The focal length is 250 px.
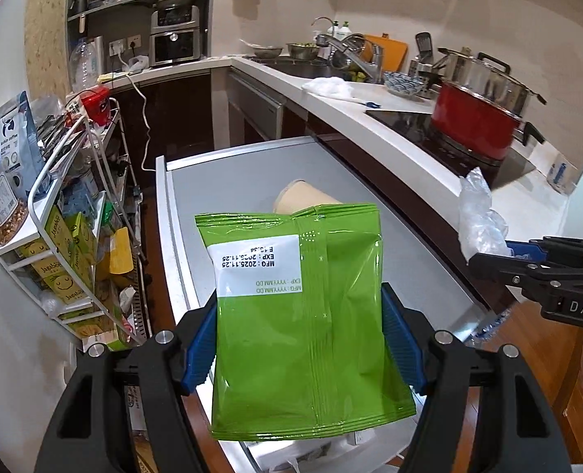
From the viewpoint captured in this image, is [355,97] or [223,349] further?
[355,97]

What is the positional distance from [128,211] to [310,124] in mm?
1082

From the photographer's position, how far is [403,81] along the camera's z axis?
60.6cm

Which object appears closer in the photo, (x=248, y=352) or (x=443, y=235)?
(x=248, y=352)

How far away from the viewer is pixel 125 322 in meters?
0.675

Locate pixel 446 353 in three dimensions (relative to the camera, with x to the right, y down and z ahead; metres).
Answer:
(0.048, 0.038, 0.062)

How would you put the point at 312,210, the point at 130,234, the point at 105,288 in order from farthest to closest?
the point at 130,234 > the point at 105,288 > the point at 312,210

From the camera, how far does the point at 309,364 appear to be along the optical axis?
0.305ft

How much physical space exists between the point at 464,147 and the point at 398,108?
0.759 feet

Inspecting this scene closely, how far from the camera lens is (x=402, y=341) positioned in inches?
3.13

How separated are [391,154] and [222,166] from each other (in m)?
0.324

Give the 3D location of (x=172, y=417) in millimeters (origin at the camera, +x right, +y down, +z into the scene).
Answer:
(-30, 45, 45)

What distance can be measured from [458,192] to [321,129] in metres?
0.356

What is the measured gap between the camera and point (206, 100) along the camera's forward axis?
119.1cm

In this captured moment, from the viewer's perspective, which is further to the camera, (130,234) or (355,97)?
(130,234)

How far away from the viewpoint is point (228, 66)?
3.478 feet

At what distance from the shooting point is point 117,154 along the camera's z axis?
966 mm

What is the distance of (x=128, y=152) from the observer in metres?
1.123

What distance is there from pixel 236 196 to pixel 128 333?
589 millimetres

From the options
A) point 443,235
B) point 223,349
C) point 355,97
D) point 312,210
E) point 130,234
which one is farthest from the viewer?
point 130,234

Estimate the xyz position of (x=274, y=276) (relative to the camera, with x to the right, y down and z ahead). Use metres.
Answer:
(-0.007, 0.016, 0.101)

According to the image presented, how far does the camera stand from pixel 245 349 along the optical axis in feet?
0.301

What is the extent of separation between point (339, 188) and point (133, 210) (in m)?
1.182
